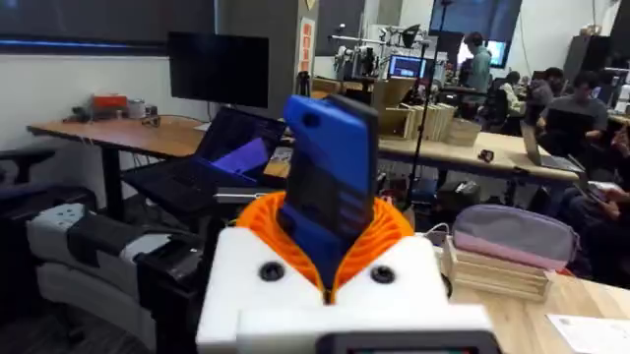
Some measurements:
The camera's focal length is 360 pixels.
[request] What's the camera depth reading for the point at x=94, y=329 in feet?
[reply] Approximately 5.2 ft.
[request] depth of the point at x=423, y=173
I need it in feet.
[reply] 10.7 ft from the camera.
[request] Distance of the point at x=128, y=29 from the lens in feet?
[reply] 7.4 ft, roughly.
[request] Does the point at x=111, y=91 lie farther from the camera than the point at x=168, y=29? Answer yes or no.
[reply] no
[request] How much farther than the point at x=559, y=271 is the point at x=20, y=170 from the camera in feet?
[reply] The gap is 2.4 ft.
